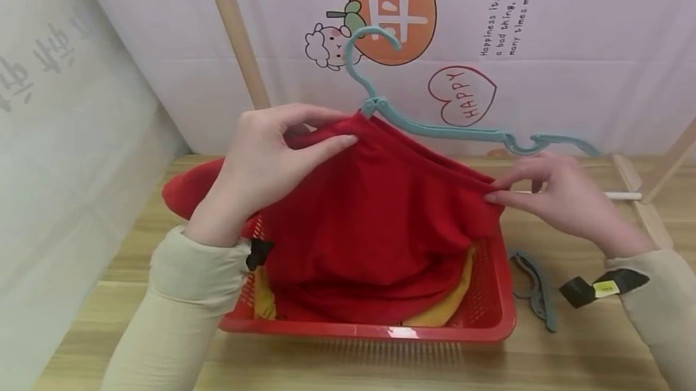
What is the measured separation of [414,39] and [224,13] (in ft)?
0.881

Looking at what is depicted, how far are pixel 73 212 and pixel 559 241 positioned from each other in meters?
0.739

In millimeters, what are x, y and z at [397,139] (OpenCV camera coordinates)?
(49, -61, 377)

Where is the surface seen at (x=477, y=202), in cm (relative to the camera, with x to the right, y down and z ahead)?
(14.7, 0.9, 43.5)

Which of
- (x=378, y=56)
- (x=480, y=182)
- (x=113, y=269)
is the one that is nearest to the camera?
(x=480, y=182)

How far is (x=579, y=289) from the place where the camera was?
0.384 metres

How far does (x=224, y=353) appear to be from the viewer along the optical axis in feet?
1.798

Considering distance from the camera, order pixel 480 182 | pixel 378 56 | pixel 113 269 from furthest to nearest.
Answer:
pixel 113 269, pixel 378 56, pixel 480 182

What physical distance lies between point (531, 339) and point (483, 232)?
0.604 ft

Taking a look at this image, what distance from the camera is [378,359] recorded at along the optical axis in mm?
522

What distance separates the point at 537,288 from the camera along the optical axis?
21.69 inches

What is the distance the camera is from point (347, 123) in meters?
0.355

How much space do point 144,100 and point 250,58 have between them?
1.045 ft

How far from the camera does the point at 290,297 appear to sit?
52.9cm

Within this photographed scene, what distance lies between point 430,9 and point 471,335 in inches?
18.34

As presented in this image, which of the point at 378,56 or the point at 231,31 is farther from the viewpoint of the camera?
the point at 378,56

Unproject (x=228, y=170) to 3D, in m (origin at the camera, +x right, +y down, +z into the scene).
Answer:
(-0.099, -0.024, 0.332)

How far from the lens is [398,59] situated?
1.903 ft

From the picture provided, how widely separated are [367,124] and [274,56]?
32.7 centimetres

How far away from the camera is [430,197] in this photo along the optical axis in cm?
41.9

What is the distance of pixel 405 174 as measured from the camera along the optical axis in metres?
0.396

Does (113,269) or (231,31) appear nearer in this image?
(231,31)
